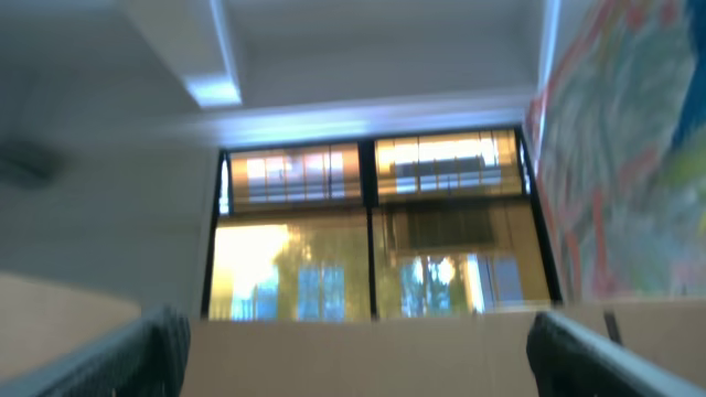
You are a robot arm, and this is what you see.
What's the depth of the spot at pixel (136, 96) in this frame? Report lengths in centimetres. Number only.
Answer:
260.2
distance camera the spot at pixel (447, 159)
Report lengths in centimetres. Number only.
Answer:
268.8
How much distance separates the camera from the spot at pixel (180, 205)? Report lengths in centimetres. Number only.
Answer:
259.8
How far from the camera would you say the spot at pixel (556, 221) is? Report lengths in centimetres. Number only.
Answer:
219.1
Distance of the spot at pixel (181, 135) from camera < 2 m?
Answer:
No.
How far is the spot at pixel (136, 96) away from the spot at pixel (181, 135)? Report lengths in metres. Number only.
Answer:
0.448
